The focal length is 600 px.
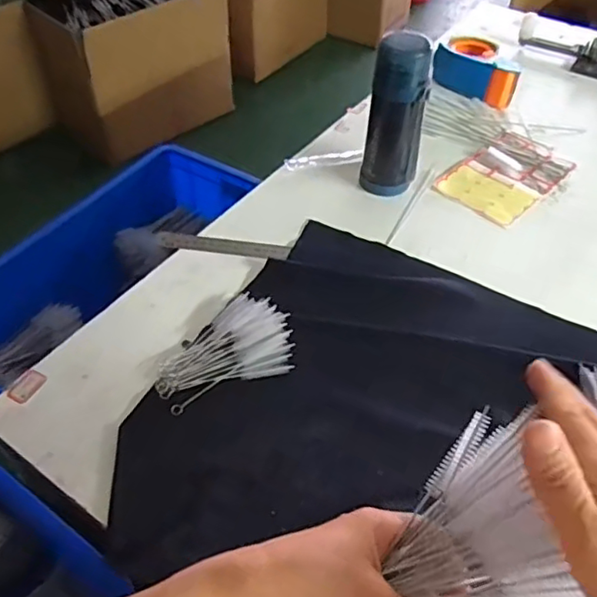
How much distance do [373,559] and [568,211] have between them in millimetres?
580

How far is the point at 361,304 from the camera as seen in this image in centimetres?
68.9

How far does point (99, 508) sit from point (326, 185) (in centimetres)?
48.1

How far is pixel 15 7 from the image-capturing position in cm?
150.0

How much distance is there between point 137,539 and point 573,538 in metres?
0.34

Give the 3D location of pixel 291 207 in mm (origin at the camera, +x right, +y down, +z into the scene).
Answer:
(-9, -114, 745)

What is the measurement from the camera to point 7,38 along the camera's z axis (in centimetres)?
149.5

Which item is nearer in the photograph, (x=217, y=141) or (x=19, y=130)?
(x=19, y=130)

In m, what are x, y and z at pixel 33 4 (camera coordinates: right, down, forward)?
(-0.609, -0.675, 1.351)

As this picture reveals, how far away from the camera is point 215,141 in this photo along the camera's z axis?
6.557ft

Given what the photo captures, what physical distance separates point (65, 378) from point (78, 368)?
14mm

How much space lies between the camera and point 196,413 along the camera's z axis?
56.1 centimetres

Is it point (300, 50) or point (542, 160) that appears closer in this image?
point (542, 160)

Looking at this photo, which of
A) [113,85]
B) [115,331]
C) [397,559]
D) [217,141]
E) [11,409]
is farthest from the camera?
[217,141]

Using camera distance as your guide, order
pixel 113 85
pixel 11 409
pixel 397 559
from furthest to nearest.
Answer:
1. pixel 113 85
2. pixel 11 409
3. pixel 397 559

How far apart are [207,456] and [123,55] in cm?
124.2

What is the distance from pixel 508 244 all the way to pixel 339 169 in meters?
0.24

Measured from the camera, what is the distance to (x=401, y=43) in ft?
2.15

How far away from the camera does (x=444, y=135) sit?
84.4cm

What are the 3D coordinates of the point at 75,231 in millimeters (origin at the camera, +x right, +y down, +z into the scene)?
(-386, -115, 1020)

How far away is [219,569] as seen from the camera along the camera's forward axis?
320mm

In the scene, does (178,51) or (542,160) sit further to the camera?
(178,51)

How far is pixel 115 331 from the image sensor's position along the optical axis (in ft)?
2.01
